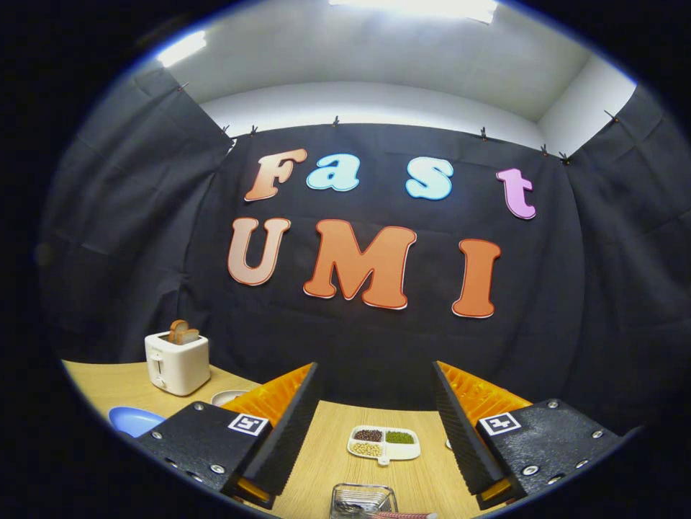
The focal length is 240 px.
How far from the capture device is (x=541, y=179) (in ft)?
2.269

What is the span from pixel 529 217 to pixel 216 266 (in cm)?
125.5

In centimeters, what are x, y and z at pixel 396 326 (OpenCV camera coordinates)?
(15.6, 24.0, 69.2)

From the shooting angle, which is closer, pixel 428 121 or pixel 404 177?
pixel 404 177

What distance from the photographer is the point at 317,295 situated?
766 millimetres

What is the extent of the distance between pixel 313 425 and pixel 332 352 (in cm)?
30.4

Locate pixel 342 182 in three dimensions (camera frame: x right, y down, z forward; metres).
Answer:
(-0.019, -0.335, 0.860)

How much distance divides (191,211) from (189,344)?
0.746 m

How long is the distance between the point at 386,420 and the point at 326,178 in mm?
953

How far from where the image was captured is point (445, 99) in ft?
3.718

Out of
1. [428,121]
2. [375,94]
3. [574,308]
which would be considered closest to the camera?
[574,308]

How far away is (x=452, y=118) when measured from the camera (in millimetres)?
1049

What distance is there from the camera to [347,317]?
730 mm

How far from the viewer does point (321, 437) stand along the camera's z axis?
14.59 inches

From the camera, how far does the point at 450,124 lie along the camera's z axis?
1032 mm

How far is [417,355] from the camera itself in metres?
0.656

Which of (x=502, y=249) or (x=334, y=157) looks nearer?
(x=502, y=249)

